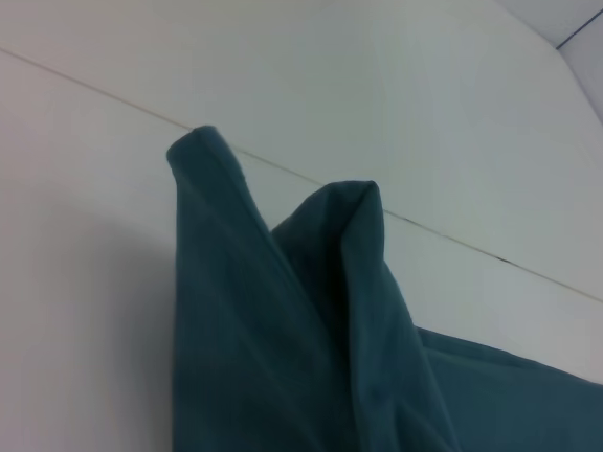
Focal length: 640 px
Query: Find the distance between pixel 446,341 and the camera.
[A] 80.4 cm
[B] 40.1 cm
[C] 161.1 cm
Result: B
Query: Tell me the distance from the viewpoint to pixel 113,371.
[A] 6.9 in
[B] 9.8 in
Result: B
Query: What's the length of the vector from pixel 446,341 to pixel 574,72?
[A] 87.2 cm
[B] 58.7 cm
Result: A
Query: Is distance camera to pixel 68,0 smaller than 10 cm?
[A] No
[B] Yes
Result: A
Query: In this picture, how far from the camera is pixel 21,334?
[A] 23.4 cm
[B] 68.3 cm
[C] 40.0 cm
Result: A
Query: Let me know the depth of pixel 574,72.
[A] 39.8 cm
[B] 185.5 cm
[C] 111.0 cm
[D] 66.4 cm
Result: C
